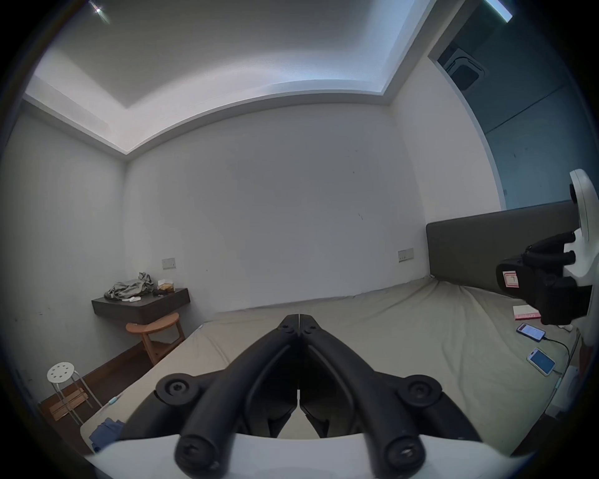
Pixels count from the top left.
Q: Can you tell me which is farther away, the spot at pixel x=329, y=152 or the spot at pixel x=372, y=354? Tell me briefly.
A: My answer is the spot at pixel x=329, y=152.
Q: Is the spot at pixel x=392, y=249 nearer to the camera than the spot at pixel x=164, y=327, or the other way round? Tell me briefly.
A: The closer one is the spot at pixel x=164, y=327.
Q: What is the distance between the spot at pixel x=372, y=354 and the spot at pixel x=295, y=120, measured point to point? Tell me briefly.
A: About 1.86 m.
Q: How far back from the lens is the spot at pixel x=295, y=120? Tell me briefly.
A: Close to 1.45 m.
